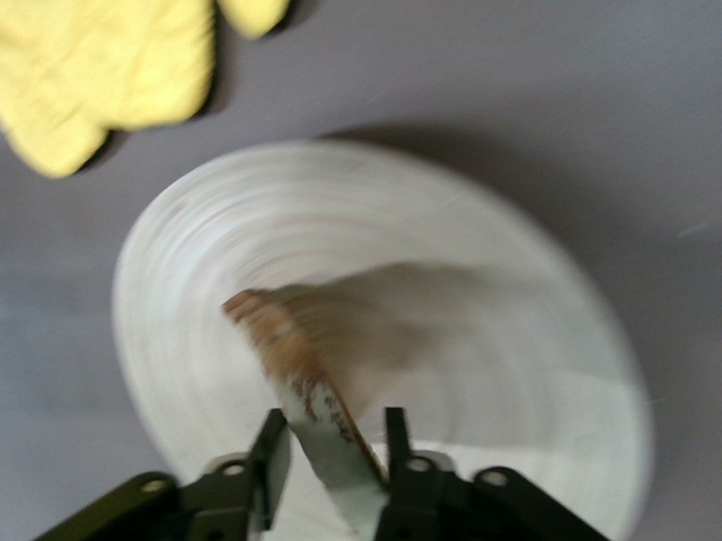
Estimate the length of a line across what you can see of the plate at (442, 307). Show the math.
Real span ≈ 30.3 cm
Edge pixels: (114, 290), (634, 361)
Span in pixels = sqrt((634 - 114)^2 + (361 - 290)^2) = 525 px
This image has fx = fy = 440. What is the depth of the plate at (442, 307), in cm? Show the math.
Distance from the camera = focal length * real span / span in pixels = 440 * 30.3 / 525 = 25.4 cm
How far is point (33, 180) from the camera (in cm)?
32.5
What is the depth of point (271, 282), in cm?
24.8
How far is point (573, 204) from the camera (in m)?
0.20
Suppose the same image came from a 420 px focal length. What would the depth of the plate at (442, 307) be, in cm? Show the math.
Distance from the camera = focal length * real span / span in pixels = 420 * 30.3 / 525 = 24.2 cm
